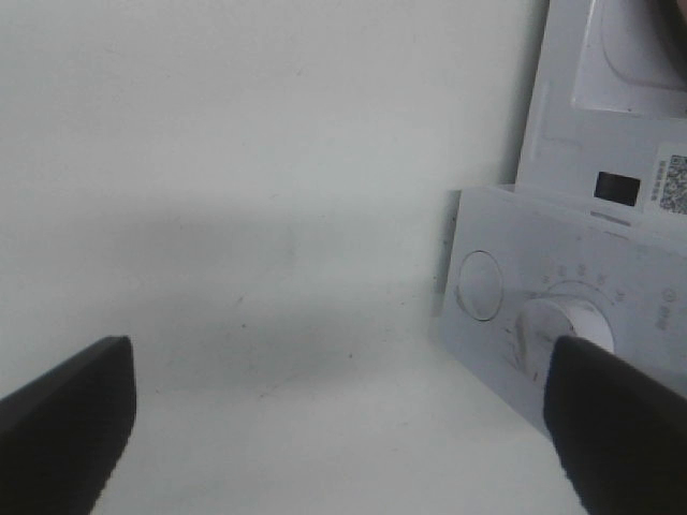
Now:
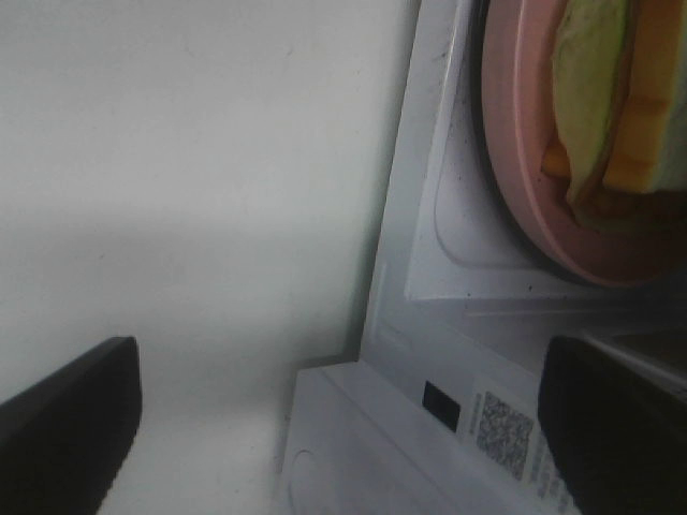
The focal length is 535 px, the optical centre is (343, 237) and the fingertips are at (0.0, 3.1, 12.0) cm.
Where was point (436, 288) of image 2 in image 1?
[602, 99]
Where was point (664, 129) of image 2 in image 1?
out of view
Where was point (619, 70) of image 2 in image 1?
out of view
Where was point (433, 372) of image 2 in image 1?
[606, 162]
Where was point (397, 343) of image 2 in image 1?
[562, 151]
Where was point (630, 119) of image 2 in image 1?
out of view
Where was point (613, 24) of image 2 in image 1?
out of view
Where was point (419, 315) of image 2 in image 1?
[587, 116]
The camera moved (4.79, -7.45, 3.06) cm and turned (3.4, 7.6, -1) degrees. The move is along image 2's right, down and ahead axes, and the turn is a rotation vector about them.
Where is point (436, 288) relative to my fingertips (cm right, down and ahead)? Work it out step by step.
Same point in image 1: (602, 99)
Lens distortion: small
With the camera's turn undone = (602, 99) rotated by (-3.4, -7.6, 1) degrees = (518, 142)
Parallax in y = 142 − 288 = -146 px
Pixels from centre = 142 − 237 = -95 px
Depth = (focal length × move down − pixels from centre × move ahead) ÷ parallax = (535 × (-7.45) − (-95) × 3.06) ÷ (-146) = (-3985.75 − (-290.7)) ÷ (-146) = -3695.05 ÷ (-146) = 25.3 cm
Right of the camera = (x − centre x) × depth ÷ focal length = (436 − 343) × 25.3 ÷ 535 = 4.4 cm
Down from the camera = (y − centre y) × depth ÷ focal length = (288 − 237) × 25.3 ÷ 535 = 2.4 cm
Offset = (right, down, depth) − fingertips = (4.4, 2.4, 25.3) − (0.0, 3.1, 12.0) = (4.4, -0.7, 13.3) cm
Between the fingers? no
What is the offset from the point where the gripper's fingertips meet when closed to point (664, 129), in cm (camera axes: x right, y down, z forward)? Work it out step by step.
Same point in image 1: out of view, so can't triangulate
Estimated depth ≈ 22.7 cm
Right of the camera = (x − centre x) × depth ÷ focal length = (664 − 343) × 22.7 ÷ 535 = 13.6 cm
Down from the camera = (y − centre y) × depth ÷ focal length = (129 − 237) × 22.7 ÷ 535 = -4.6 cm
Offset = (right, down, depth) − fingertips = (13.6, -4.6, 22.7) − (0.0, 3.1, 12.0) = (13.6, -7.7, 10.7) cm
Between the fingers? no
